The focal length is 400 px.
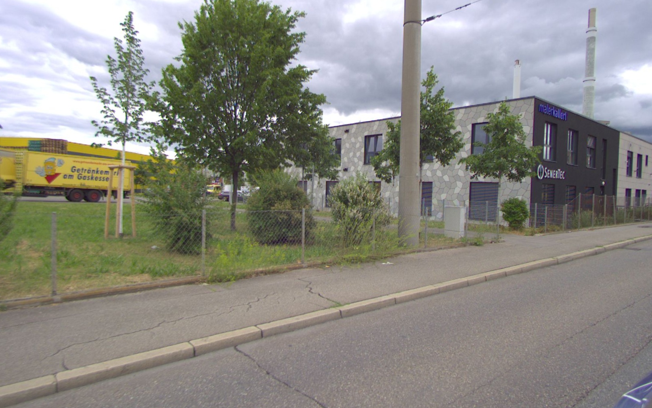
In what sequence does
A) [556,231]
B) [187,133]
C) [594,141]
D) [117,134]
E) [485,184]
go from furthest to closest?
1. [594,141]
2. [485,184]
3. [556,231]
4. [187,133]
5. [117,134]

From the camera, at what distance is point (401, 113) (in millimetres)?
11157

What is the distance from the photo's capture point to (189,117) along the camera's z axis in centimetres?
1278

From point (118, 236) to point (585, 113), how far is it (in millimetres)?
31649

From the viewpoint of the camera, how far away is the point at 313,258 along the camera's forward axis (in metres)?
8.78

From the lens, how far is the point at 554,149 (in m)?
27.0

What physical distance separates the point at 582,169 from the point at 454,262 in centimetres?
2651

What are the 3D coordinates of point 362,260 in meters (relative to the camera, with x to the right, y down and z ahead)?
(0.74, 1.11, 8.24)

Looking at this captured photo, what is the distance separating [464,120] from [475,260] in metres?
20.8

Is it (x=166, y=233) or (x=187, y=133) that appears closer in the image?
(x=166, y=233)

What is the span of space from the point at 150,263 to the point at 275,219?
3669 millimetres

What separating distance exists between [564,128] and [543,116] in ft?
10.5

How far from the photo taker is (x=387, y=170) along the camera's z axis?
2210 cm

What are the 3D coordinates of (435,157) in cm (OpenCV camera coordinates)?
(364, -148, 1341)

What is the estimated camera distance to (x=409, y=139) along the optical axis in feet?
36.6

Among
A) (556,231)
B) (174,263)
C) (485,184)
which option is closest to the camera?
(174,263)

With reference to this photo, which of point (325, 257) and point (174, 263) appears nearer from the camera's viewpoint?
point (174, 263)

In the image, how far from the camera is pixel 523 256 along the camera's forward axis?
971cm

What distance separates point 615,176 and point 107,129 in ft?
128

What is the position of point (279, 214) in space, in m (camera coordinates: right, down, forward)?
(-1.24, 0.26, 10.46)

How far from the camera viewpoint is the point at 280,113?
15107mm

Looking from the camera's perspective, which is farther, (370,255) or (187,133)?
(187,133)

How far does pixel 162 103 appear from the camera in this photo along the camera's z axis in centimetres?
1333
